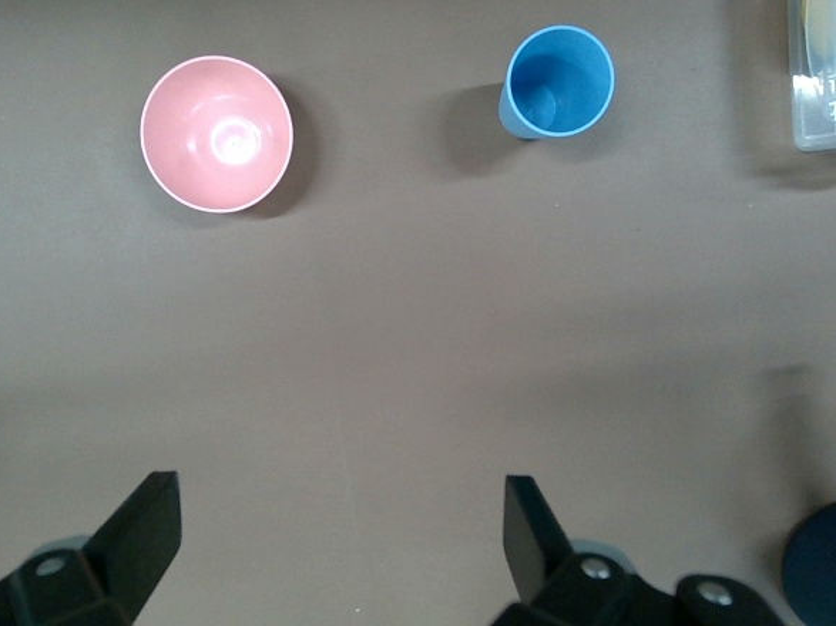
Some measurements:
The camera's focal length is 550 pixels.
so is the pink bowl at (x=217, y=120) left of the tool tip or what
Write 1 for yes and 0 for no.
1
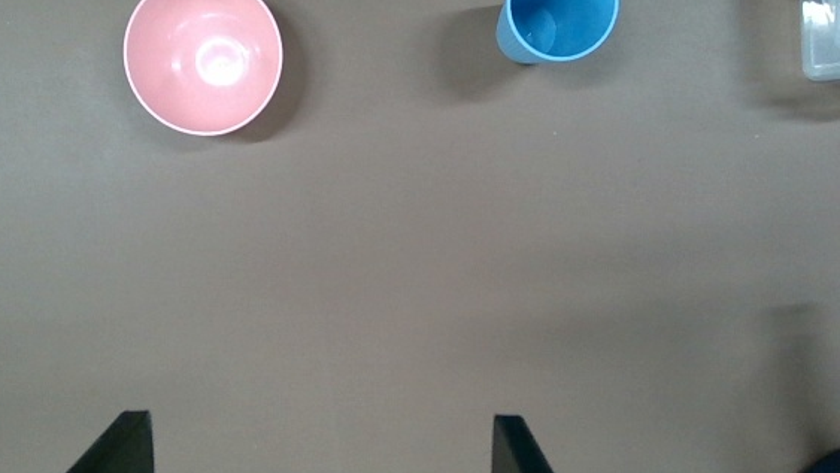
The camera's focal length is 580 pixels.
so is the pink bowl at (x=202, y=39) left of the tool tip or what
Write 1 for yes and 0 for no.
1
